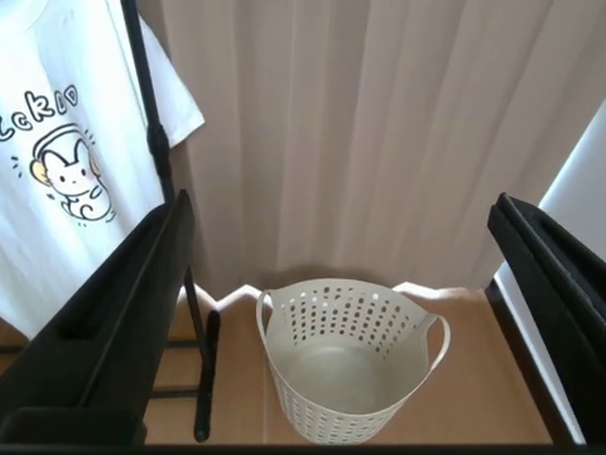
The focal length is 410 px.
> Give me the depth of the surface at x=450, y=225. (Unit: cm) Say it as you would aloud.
one hundred sixteen centimetres
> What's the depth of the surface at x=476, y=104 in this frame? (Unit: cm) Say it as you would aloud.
ninety centimetres
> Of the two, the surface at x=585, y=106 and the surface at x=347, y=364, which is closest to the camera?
the surface at x=585, y=106
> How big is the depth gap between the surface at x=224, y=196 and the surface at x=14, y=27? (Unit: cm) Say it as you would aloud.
fifty-five centimetres
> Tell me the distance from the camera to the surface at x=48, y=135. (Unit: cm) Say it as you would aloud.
sixty centimetres
